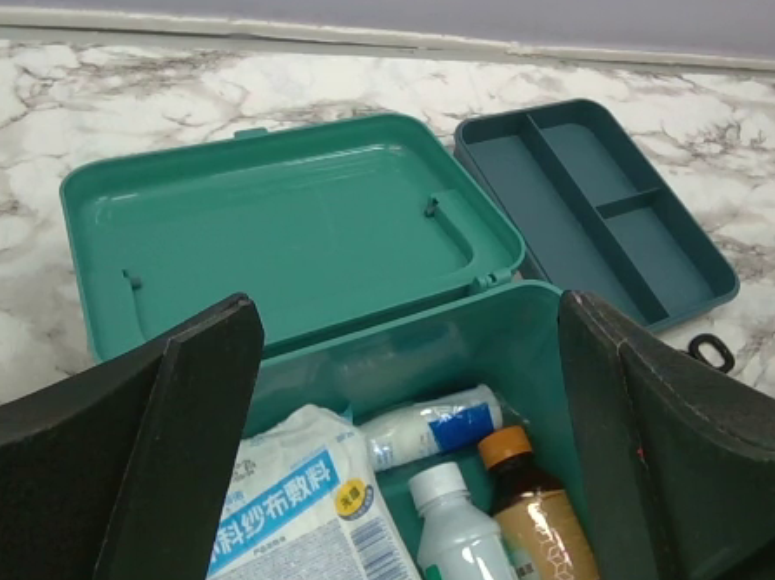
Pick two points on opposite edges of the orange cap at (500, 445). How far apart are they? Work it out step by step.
Real size ≈ 2.7 cm
Endpoints: (480, 454), (525, 436)
Size in pixels = sqrt((525 - 480)^2 + (454 - 436)^2) = 48 px
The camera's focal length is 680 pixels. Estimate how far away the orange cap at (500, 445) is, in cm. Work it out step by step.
Distance = focal length * real size / size in pixels = 680 * 2.7 / 48 = 38.3 cm
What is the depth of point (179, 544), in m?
0.102
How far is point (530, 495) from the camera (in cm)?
35.7
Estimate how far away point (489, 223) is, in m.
0.390
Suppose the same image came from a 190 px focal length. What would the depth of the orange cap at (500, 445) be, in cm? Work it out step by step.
Distance = focal length * real size / size in pixels = 190 * 2.7 / 48 = 10.7 cm
